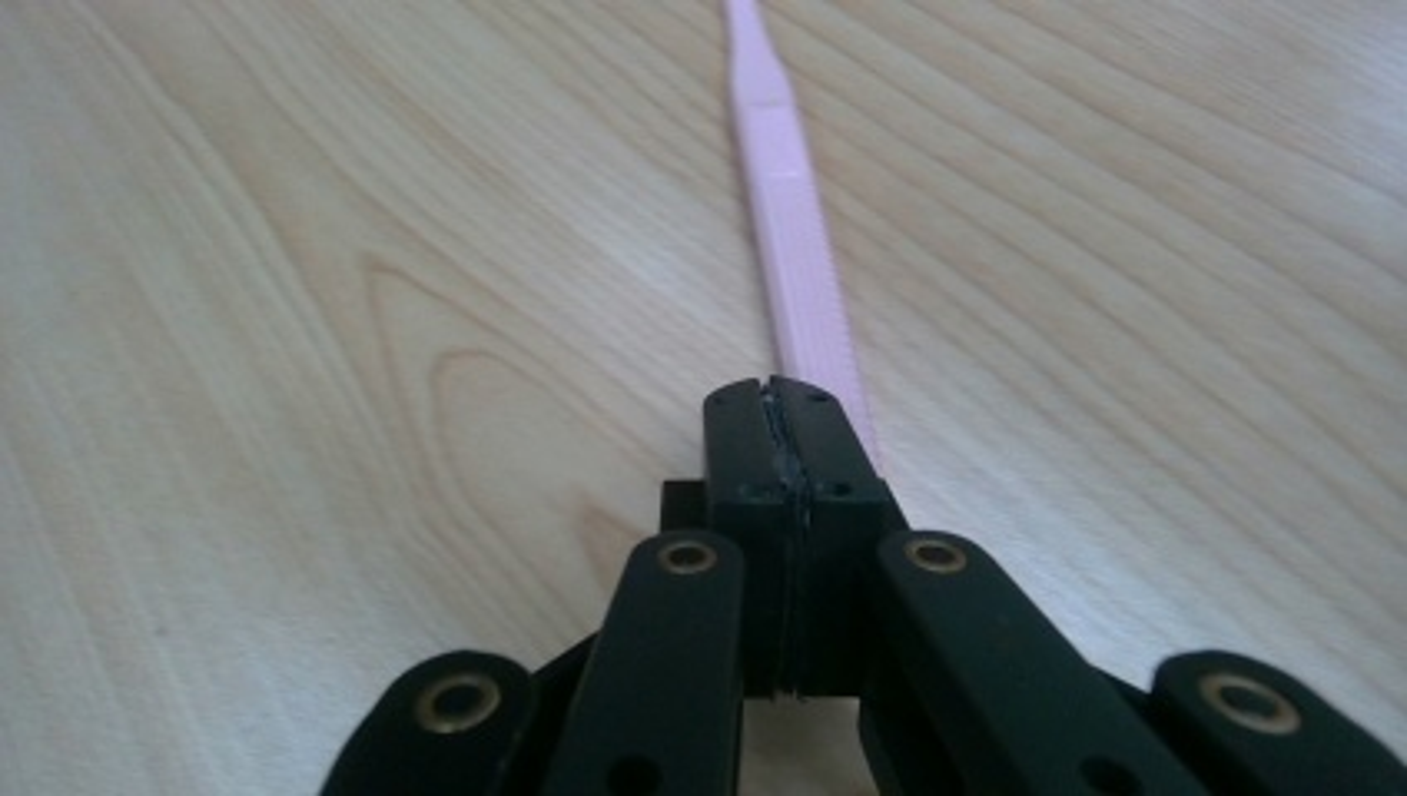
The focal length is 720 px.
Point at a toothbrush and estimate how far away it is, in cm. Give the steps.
Position in the image: (808, 323)
Edges: (757, 246), (825, 230)
Size in pixels = √((825 − 757)² + (246 − 230)²) = 70 px
Actual size ≈ 1.3 cm
Distance = focal length × actual size / size in pixels = 720 × 1.3 / 70 = 13.4 cm
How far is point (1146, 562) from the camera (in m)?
0.105
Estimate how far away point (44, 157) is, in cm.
17.3
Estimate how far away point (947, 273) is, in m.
0.128
